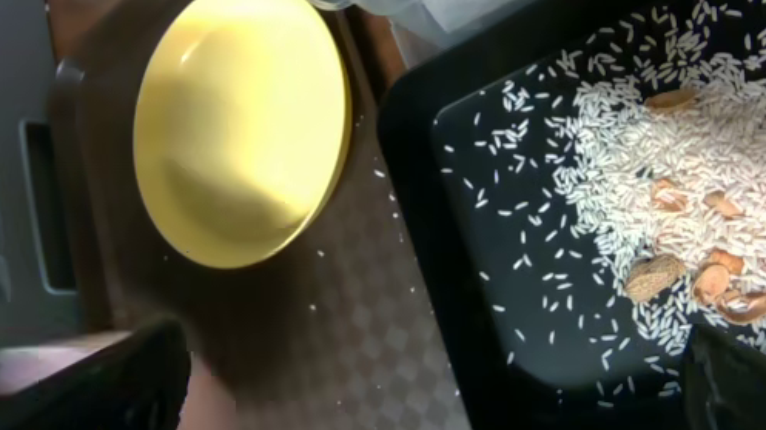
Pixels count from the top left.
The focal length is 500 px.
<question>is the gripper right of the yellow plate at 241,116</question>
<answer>Yes</answer>
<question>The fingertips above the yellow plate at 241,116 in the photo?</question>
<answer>No</answer>
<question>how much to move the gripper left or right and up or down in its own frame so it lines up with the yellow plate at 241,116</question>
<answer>Left 0.126 m, then down 0.026 m</answer>
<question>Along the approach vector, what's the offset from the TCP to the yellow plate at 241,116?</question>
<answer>0.247 m</answer>
